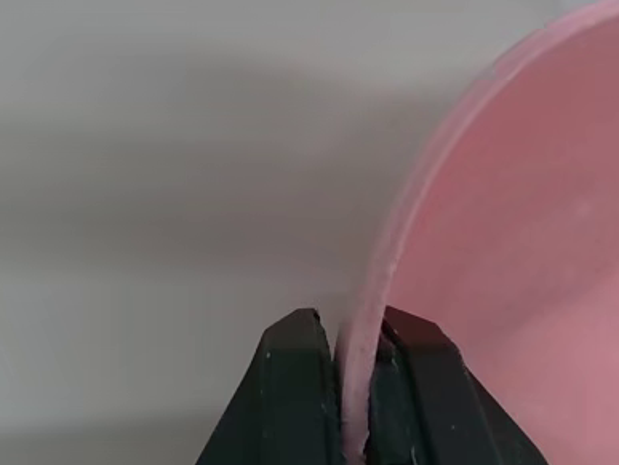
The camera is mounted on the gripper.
The spot at pixel x=546, y=32 and the pink bowl @ x=575, y=275 sit about 66 mm from each other.
Looking through the camera, the pink bowl @ x=575, y=275 is about 128 mm away.
The estimated distance from the spot at pixel x=183, y=154 to the spot at pixel x=327, y=385 is 71 mm.
With the spot at pixel x=327, y=385 set to zero depth, the spot at pixel x=509, y=258 sits at 51 mm.
The spot at pixel x=546, y=32 is at a depth of 76 mm.
Looking through the camera, the spot at pixel x=427, y=445 is about 64 mm away.
By my estimate, the spot at pixel x=261, y=433 is 64 mm from the camera.
